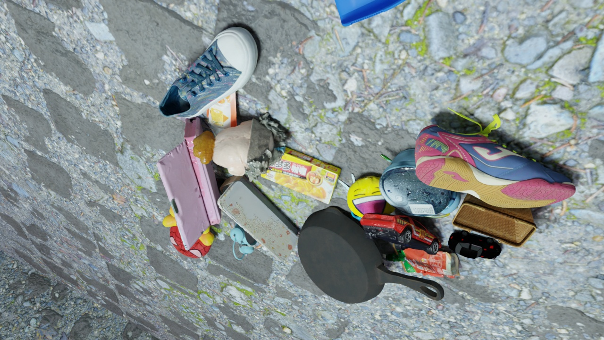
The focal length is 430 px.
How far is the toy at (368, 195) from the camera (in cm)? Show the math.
Edges: (367, 176), (386, 214)
True span across the view ≈ 7.9 cm
Span in pixels = √((386 − 367)² + (214 − 176)²) = 42 px
Depth = focal length × true span / span in pixels = 430 × 7.9 / 42 = 80.9 cm
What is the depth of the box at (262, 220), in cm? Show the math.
Edges: (222, 184), (295, 248)
True span across the view ≈ 22.6 cm
Span in pixels = √((295 − 222)² + (248 − 184)²) = 97 px
Depth = focal length × true span / span in pixels = 430 × 22.6 / 97 = 100.2 cm
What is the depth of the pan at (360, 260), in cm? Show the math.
Edges: (321, 210), (438, 300)
True span across the view ≈ 31.1 cm
Span in pixels = √((438 − 321)² + (300 − 210)²) = 148 px
Depth = focal length × true span / span in pixels = 430 × 31.1 / 148 = 90.4 cm
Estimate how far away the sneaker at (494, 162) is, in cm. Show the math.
Edges: (417, 137), (575, 186)
True span across the view ≈ 24.2 cm
Span in pixels = √((575 − 417)² + (186 − 137)²) = 165 px
Depth = focal length × true span / span in pixels = 430 × 24.2 / 165 = 63.1 cm
